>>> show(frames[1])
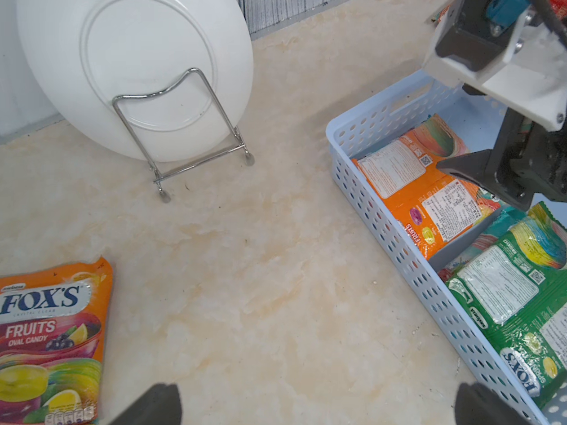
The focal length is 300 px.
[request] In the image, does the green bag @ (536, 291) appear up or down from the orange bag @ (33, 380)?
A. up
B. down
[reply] A
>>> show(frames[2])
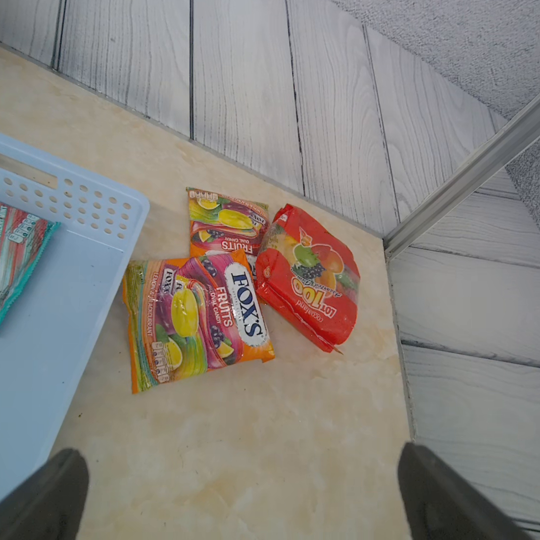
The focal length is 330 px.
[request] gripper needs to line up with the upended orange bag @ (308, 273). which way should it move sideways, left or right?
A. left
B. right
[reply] B
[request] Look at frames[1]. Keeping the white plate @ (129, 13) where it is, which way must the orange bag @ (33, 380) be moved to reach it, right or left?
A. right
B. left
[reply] A
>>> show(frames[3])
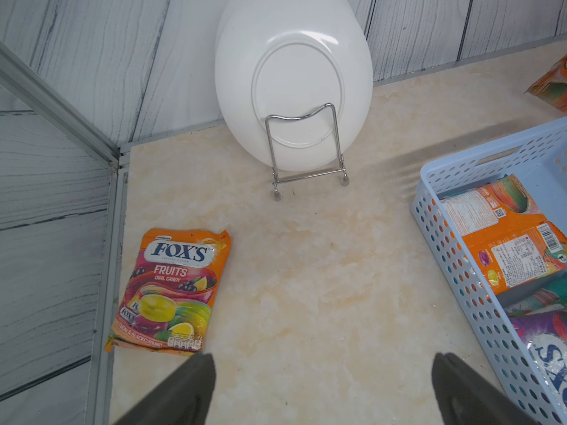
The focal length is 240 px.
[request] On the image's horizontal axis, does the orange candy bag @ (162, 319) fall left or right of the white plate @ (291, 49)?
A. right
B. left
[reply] B
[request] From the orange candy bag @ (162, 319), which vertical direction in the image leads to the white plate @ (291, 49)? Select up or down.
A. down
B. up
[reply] B
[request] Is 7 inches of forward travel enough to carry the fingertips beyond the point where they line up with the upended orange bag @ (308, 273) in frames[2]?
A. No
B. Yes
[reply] A
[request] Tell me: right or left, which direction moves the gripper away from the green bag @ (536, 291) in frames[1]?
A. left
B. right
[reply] A
